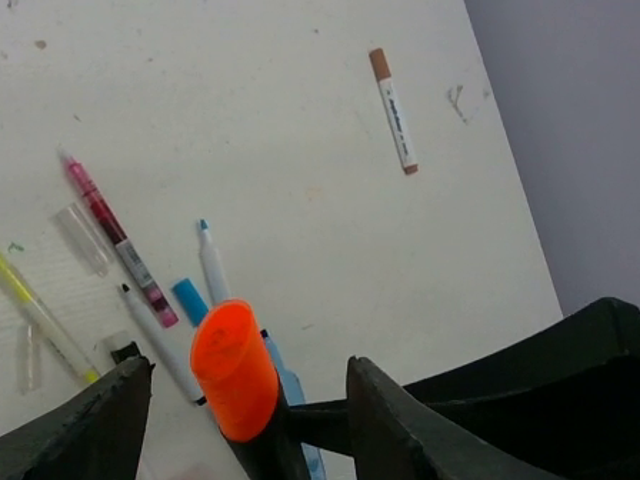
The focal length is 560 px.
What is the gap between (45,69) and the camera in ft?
1.06

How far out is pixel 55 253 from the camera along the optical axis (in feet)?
0.98

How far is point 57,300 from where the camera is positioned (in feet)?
0.97

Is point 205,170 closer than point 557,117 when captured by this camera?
Yes

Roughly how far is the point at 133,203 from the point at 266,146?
0.12m

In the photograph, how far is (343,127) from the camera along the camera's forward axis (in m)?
0.49

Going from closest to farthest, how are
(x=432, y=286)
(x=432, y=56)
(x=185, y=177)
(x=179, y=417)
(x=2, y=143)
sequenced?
1. (x=2, y=143)
2. (x=179, y=417)
3. (x=185, y=177)
4. (x=432, y=286)
5. (x=432, y=56)

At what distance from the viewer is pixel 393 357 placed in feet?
1.52

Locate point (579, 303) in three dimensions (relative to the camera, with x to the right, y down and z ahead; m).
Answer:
(0.329, 0.081, 0.722)

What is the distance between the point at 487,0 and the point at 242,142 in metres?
0.49

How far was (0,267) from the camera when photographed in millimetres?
275

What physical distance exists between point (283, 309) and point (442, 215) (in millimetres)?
232

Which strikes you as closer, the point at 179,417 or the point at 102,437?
the point at 102,437

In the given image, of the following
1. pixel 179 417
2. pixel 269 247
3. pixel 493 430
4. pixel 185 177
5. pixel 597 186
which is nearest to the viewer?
pixel 493 430

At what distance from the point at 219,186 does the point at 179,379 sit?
135mm

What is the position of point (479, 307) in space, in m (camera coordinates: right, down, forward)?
(0.160, 0.069, 0.568)

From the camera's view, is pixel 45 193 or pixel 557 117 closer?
pixel 45 193

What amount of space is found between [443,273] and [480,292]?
2.43 inches

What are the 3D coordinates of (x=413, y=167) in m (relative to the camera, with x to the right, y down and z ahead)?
(0.088, -0.067, 0.537)

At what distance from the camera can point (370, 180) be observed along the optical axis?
50.0 cm

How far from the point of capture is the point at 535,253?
676 millimetres

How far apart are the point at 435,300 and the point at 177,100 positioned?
11.43 inches

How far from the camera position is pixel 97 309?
1.012ft
